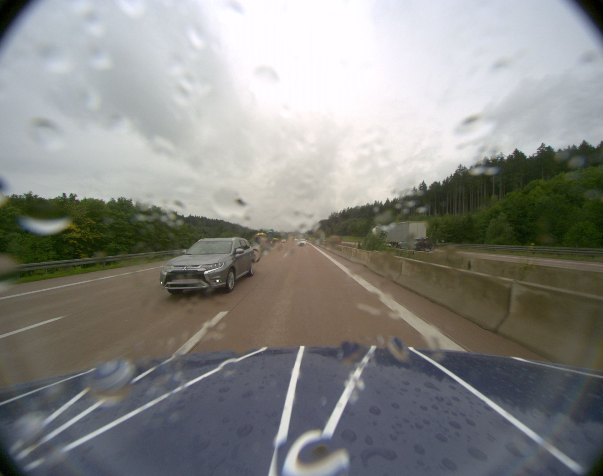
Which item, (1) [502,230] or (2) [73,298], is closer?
(2) [73,298]

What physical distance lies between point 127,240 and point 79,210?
9939 millimetres

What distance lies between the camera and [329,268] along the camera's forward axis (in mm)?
11275

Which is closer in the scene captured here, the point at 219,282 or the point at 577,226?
the point at 219,282

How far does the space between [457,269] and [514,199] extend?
166 feet

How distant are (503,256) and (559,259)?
3340 mm

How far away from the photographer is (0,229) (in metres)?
24.0

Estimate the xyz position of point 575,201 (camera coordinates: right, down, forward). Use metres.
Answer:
(46.39, -6.64, 35.96)

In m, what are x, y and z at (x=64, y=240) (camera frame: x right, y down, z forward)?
(-44.41, -0.03, 39.43)

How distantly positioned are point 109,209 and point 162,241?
15678mm

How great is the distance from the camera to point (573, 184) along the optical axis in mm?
37829

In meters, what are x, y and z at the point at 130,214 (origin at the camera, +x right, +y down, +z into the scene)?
(-38.35, -5.67, 47.19)

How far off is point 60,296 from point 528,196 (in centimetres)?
6284

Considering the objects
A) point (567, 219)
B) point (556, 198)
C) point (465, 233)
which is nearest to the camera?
point (567, 219)

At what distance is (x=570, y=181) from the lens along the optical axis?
3975 cm

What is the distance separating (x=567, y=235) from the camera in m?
27.3

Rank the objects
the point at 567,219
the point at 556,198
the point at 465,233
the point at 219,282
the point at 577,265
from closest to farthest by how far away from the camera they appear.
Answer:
the point at 219,282 → the point at 577,265 → the point at 567,219 → the point at 556,198 → the point at 465,233

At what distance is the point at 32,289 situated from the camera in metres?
8.23

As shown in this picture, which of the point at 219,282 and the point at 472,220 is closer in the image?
the point at 219,282

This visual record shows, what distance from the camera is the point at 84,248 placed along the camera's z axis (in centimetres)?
4285

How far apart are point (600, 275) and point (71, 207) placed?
203 ft

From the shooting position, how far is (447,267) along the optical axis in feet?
23.4

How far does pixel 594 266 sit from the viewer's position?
12.9 metres
